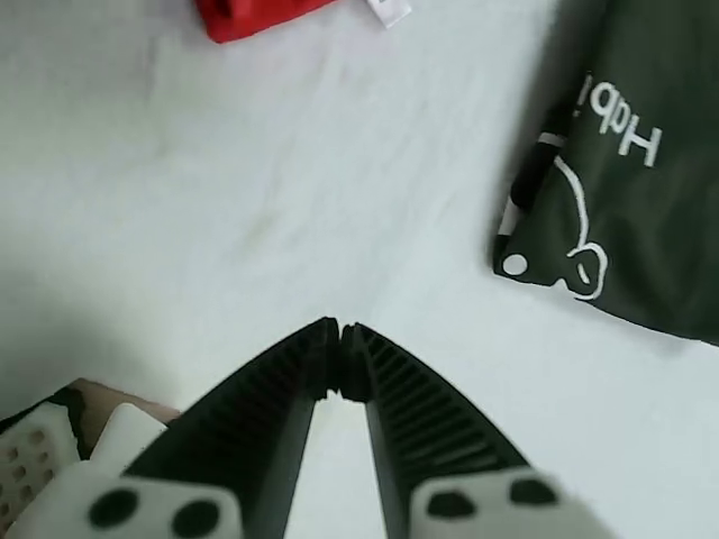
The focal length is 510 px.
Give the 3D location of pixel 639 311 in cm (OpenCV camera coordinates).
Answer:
(13.2, 2.0, 25.0)

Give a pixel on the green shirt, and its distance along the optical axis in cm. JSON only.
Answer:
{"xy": [640, 191], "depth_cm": 23.2}

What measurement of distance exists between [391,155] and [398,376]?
13.6 cm

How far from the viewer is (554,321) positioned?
10.32 inches

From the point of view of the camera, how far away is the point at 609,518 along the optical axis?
0.296 meters

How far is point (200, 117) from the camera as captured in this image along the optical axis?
203 millimetres

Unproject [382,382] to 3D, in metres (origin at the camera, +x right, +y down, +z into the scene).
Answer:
(0.003, 0.024, 0.109)

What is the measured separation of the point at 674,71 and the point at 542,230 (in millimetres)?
93

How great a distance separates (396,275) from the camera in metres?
0.235

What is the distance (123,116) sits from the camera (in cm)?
19.6

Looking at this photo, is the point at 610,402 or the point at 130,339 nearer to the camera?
the point at 130,339

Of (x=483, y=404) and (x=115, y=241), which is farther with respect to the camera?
(x=483, y=404)

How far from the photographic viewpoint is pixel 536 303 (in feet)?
0.845

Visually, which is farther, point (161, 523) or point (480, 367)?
point (480, 367)

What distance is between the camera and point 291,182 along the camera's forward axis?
0.708ft

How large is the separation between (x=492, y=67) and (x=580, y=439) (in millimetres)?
201

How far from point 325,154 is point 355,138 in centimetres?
1.5

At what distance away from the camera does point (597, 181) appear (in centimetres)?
22.4
